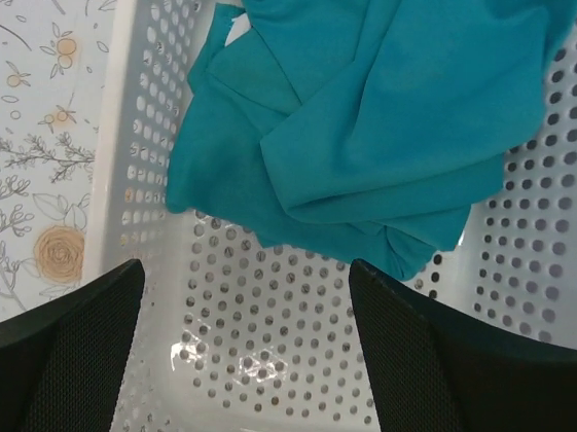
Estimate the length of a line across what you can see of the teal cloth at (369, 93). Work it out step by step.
Real size ~ 19.4 cm
Endpoints: (201, 52), (533, 133)
Size in the image = sqrt((533 - 201)**2 + (133 - 52)**2) = 342 px
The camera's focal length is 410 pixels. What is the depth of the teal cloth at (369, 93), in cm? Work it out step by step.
Distance from the camera = focal length * real size / size in the image = 410 * 19.4 / 342 = 23.3 cm
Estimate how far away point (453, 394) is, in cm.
7.3
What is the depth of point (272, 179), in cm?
22.6
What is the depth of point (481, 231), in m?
0.256
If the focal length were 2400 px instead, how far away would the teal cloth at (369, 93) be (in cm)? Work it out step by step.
Distance from the camera = focal length * real size / size in the image = 2400 * 19.4 / 342 = 136.1 cm
